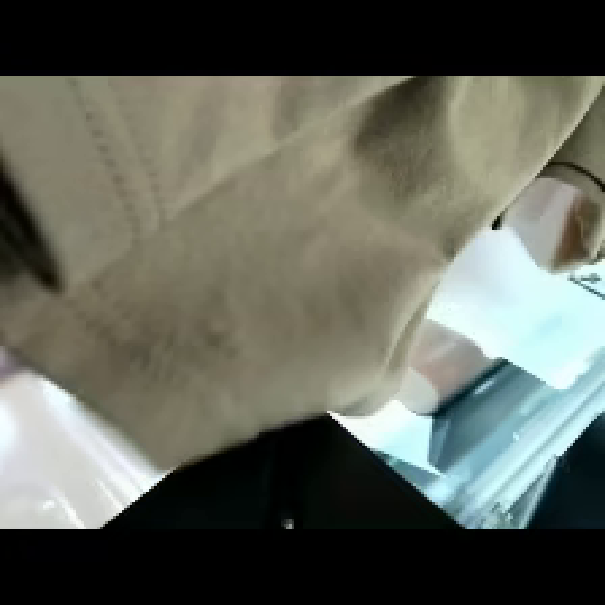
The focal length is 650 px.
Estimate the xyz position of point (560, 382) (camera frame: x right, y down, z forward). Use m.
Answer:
(0.223, 0.056, 0.518)

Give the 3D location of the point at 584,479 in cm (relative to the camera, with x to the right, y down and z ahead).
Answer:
(26.3, 14.5, 56.3)

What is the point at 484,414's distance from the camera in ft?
1.448

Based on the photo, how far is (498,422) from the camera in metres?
0.463

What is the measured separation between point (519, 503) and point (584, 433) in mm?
92

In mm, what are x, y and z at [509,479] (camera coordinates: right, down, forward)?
(180, 132, 512)

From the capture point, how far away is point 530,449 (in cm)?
53.5

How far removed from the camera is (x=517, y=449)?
0.521 m

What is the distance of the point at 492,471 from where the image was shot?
19.66 inches

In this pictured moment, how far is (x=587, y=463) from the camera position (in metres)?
0.564

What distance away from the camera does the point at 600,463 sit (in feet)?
1.835

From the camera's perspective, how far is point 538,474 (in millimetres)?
537

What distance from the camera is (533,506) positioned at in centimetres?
58.3
